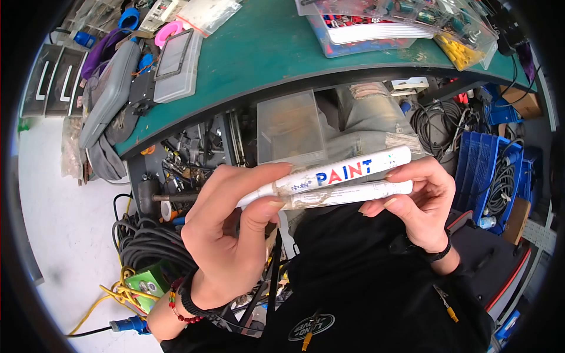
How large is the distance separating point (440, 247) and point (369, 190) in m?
0.16

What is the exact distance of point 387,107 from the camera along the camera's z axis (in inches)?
14.94

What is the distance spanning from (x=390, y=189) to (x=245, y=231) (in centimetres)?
11.7

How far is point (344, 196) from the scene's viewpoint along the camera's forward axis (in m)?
0.13

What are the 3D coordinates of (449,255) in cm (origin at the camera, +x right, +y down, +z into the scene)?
(27.6, 14.2, 19.0)

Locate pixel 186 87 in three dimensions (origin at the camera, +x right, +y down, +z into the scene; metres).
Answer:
(-0.114, -0.096, 0.165)

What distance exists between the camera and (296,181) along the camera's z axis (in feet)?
0.39

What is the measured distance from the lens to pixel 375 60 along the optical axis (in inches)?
6.16

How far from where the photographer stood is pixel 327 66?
16.5cm

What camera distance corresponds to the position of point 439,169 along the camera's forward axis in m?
0.12

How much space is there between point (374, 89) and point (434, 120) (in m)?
0.88

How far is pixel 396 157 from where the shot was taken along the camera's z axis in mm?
112

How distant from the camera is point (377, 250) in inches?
9.77

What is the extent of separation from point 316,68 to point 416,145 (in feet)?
1.14

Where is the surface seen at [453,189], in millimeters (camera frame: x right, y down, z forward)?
(168, 17, 126)

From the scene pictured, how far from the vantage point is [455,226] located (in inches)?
21.00

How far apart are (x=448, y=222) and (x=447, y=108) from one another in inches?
25.83
